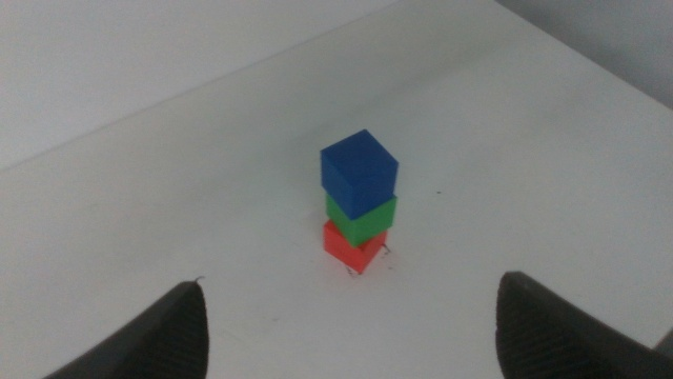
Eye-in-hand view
Q: Calculate the distance from point column 318, row 56 to point column 139, row 151. Use inches. Answer in JSON.
A: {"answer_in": 12.3}
Q: Depth to point column 139, row 151, please. Use inches. Answer in JSON.
A: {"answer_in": 24.8}
Q: Work out how far point column 519, row 152 is from point column 594, row 60. Use inches. Answer in JSON.
A: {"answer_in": 14.4}
Q: Check whether point column 279, row 28 lies at a greater depth than point column 519, row 152. Answer in JSON.
A: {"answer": true}
Q: Compute the depth of point column 353, row 95 in camera coordinates. Use inches. Answer in JSON.
A: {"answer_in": 27.7}
Q: distance camera point column 594, row 60
Use inches. Answer in JSON.
A: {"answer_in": 33.7}
Q: Distance of point column 641, row 175 from the lens, in inches? Answer in JSON.
A: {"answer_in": 23.9}
